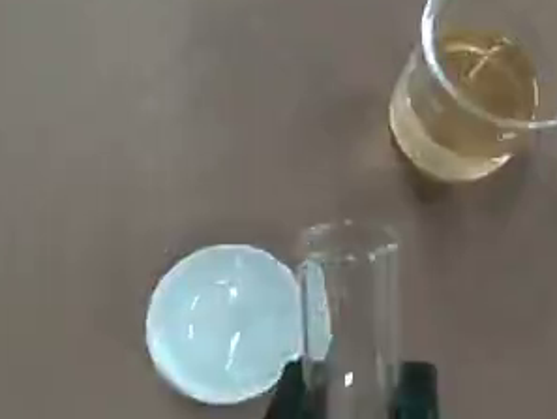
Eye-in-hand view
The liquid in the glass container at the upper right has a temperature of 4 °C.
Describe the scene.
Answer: A clear glass tube sits between dark gripper fingers at the bottom of the view, next to a round, pale bluish-white dish. At the upper right is a clear glass container with amber liquid in it. Everything is over a plain brownish-grey surface.
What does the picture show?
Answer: A gripper with a clear glass tube between its fingers, near a round pale dish and a glass container of amber liquid on a brownish-grey surface.
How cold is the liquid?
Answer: The liquid is at 4 °C.
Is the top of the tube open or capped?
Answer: Open
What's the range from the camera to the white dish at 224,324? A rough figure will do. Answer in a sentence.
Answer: In camera coordinates, the white dish at 224,324 has a depth of 33 cm.
